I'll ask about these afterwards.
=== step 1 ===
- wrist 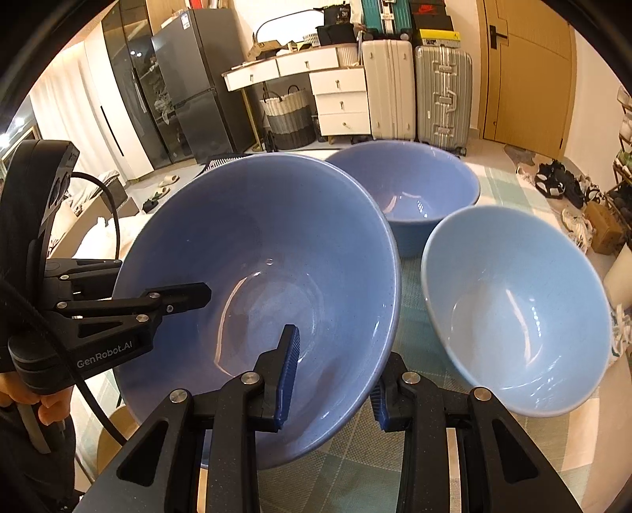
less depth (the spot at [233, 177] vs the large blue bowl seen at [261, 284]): The spot at [233, 177]
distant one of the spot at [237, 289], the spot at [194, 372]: The spot at [237, 289]
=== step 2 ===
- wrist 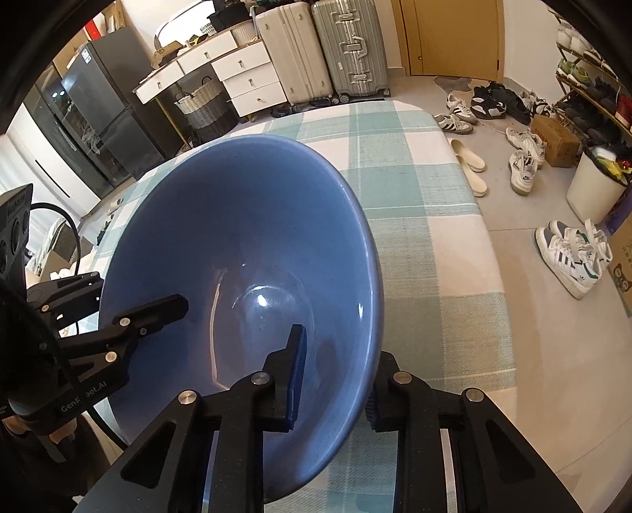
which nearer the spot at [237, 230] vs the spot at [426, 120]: The spot at [237, 230]
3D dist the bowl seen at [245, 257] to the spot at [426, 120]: 34.0 centimeters
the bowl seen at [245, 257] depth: 16.6 centimeters
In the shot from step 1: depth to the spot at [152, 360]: 12.0 centimeters
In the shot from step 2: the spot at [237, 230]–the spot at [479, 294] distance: 19.2 centimeters
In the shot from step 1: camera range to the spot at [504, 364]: 16.4 centimeters
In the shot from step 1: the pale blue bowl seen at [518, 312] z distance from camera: 18.1 centimeters
